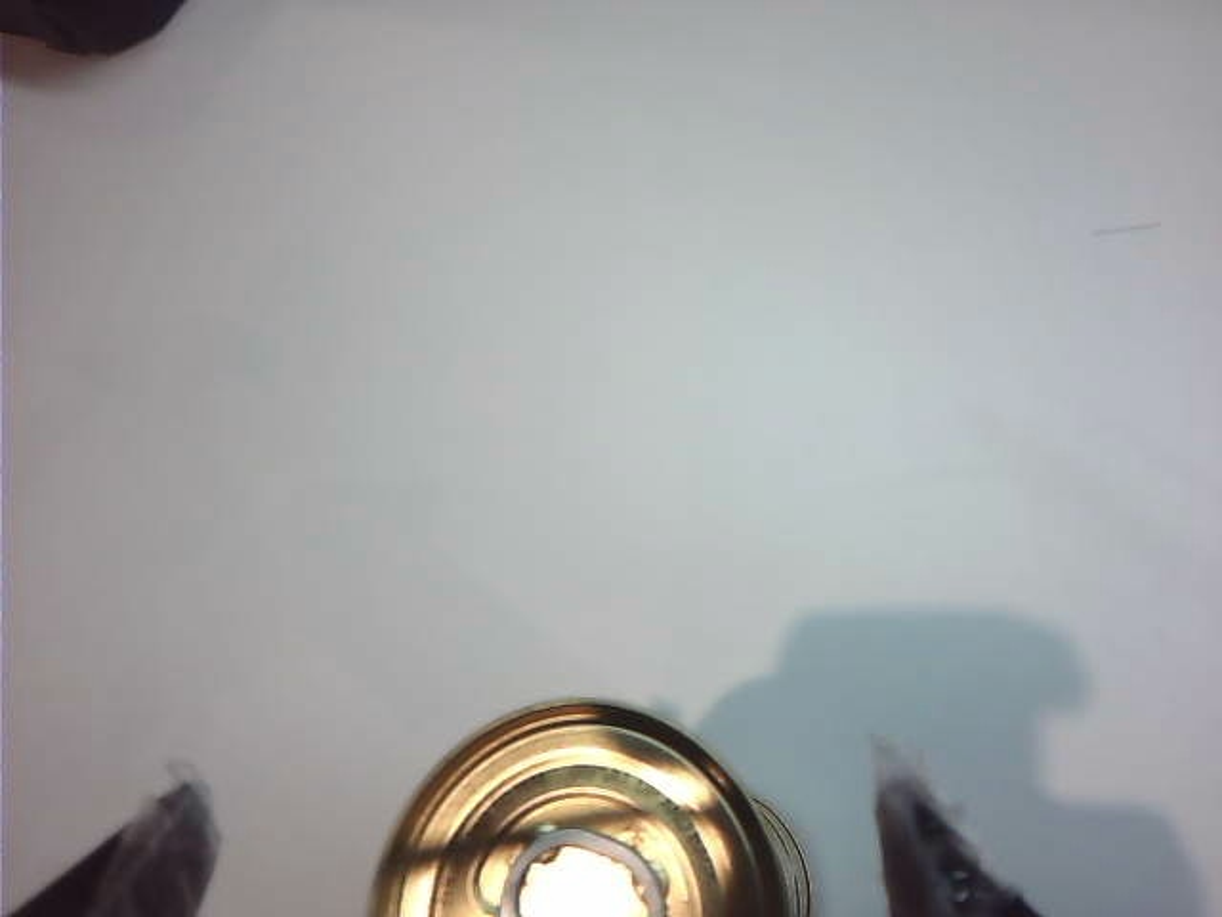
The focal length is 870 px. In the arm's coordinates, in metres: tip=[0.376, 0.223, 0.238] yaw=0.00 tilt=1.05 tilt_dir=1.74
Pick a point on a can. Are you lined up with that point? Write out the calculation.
Can: pixel (579, 807)
Where the gripper would land if it went straight down: (611, 816)
Offset right in the picture ≈ -0.004 m
Offset up in the picture ≈ 0.001 m
Picture right, in the arm's axes = (cos(yaw), sin(yaw)) = (cos(0.00), sin(0.00)) = (1.000, 0.000)
Picture up, in the arm's axes = (-sin(yaw), cos(yaw)) = (0.000, 1.000)
Move = offset right × picture right + offset up × picture up = -0.004 × (1.000, 0.000) + 0.001 × (0.000, 1.000) = (-0.004, 0.001) m
Goal = tip + move = (0.376, 0.223) + (-0.004, 0.001) = (0.372, 0.224) m
Length of the move = √((-0.004)² + 0.001²) = 0.004 m
Lined up (within 0.02 m)? 0.004 < 0.02, so yes
